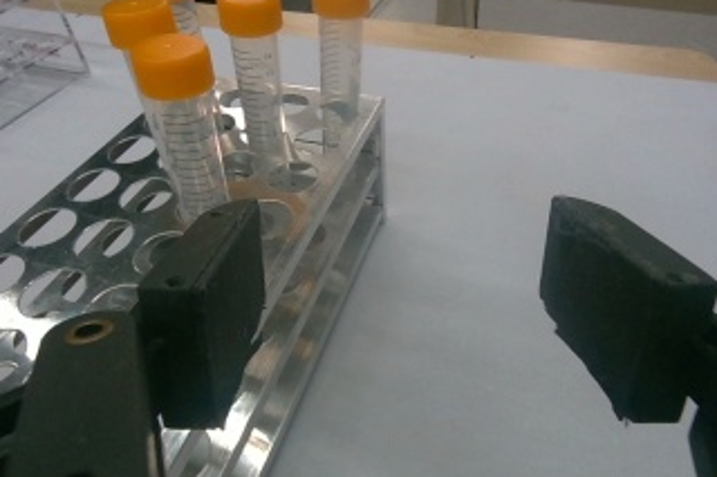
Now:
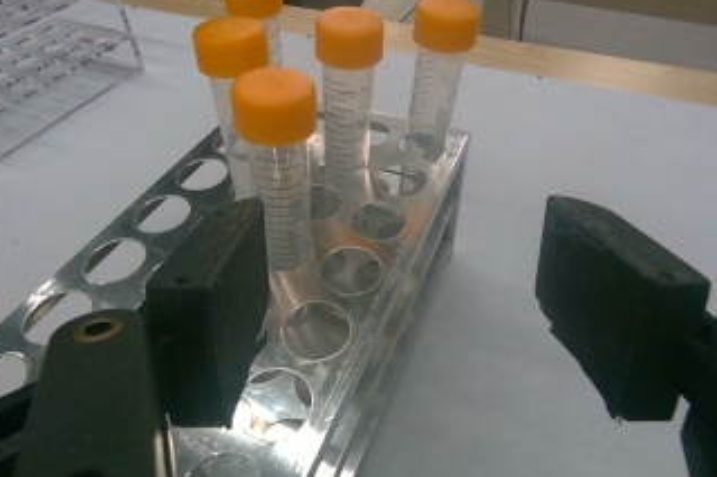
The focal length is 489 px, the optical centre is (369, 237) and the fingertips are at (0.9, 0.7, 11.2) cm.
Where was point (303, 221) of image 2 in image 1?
[215, 175]
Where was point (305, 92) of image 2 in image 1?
[198, 50]
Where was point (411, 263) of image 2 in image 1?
[323, 211]
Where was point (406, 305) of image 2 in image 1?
[327, 258]
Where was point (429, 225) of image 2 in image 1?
[341, 179]
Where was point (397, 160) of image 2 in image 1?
[316, 126]
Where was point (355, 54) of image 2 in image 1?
[255, 23]
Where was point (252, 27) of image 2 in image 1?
[157, 3]
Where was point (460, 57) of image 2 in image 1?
[358, 23]
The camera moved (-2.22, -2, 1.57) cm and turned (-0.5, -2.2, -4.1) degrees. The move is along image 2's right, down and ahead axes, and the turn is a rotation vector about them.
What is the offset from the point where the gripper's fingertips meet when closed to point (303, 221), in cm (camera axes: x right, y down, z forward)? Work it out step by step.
In image 1: (215, 175)
Lens distortion: small
With the camera's turn undone = (215, 175) rotated by (0.5, 2.2, 4.1) degrees = (240, 161)
Disparity in x = 240 - 303 = -63 px
Pixels from centre = 240 - 369 = -129 px
Depth = (focal length × move right - pixels from centre × move ahead) / disparity = (489 × (-2.22) - (-129) × 1.57) / (-63) = (-1085.58 - (-202.53)) / (-63) = -883.05 / (-63) = 14.0 cm
Right of the camera = (x - centre x) × depth / focal length = (303 - 369) × 14.0 / 489 = -1.9 cm
Down from the camera = (y - centre y) × depth / focal length = (221 - 237) × 14.0 / 489 = -0.5 cm
Offset = (right, down, depth) - fingertips = (-1.9, -0.5, 14.0) - (0.9, 0.7, 11.2) = (-2.8, -1.2, 2.8) cm
Between the fingers? no
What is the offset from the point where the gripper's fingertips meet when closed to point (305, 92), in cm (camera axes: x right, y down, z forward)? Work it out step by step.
In image 1: (198, 50)
Lens distortion: small
With the camera's turn undone = (198, 50) rotated by (0.5, 2.2, 4.1) degrees = (232, 36)
Disparity in x = 232 - 305 = -73 px
Pixels from centre = 232 - 369 = -137 px
Depth = (focal length × move right - pixels from centre × move ahead) / disparity = (489 × (-2.22) - (-137) × 1.57) / (-73) = (-1085.58 - (-215.09)) / (-73) = -870.49 / (-73) = 11.9 cm
Right of the camera = (x - centre x) × depth / focal length = (305 - 369) × 11.9 / 489 = -1.6 cm
Down from the camera = (y - centre y) × depth / focal length = (92 - 237) × 11.9 / 489 = -3.5 cm
Offset = (right, down, depth) - fingertips = (-1.6, -3.5, 11.9) - (0.9, 0.7, 11.2) = (-2.5, -4.2, 0.7) cm
Between the fingers? no
